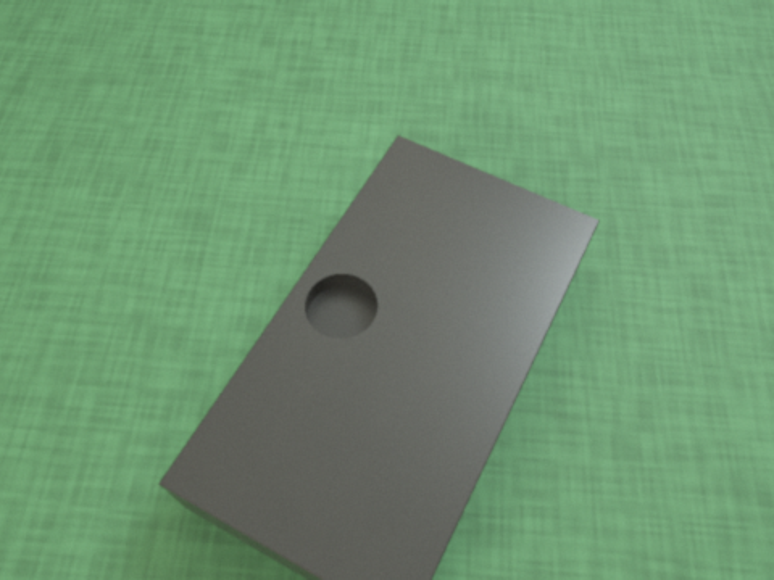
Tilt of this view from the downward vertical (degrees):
28
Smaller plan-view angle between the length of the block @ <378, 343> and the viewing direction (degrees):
26
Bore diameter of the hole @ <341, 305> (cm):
2.5
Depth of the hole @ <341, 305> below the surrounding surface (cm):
0.9
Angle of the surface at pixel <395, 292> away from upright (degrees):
90
